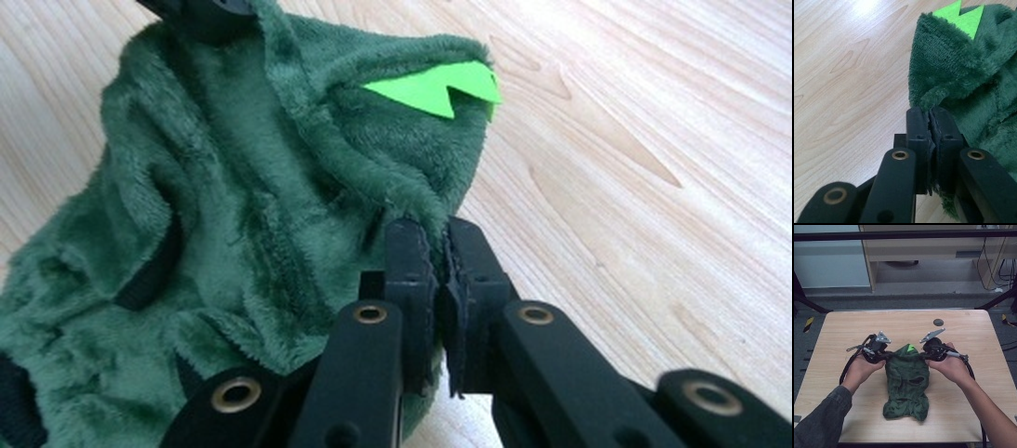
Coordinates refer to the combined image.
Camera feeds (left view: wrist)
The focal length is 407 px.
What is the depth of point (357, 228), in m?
0.110
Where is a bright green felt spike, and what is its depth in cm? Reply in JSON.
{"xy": [435, 88], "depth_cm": 9.3}
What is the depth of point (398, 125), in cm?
9.3
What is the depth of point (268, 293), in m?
0.108
